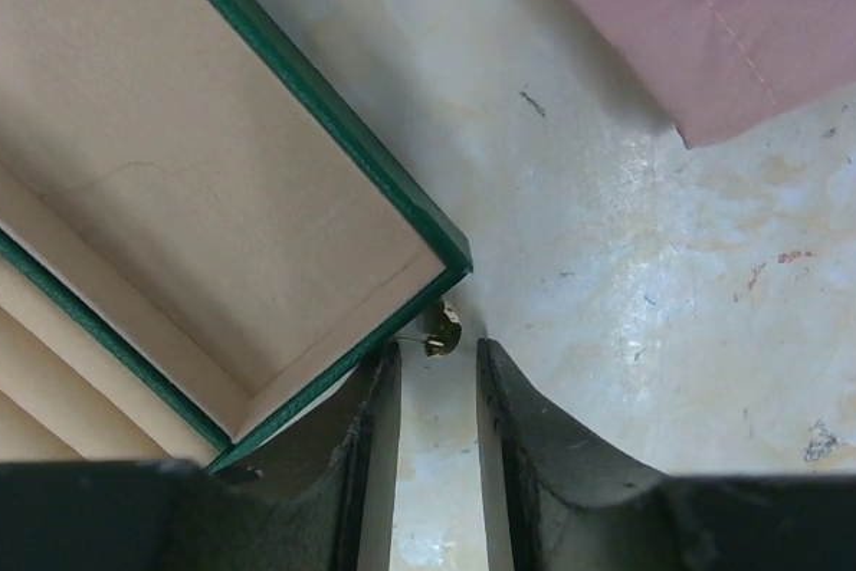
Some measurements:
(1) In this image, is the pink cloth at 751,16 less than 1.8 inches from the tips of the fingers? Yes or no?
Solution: no
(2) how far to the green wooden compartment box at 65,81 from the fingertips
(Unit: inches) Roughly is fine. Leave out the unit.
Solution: 4
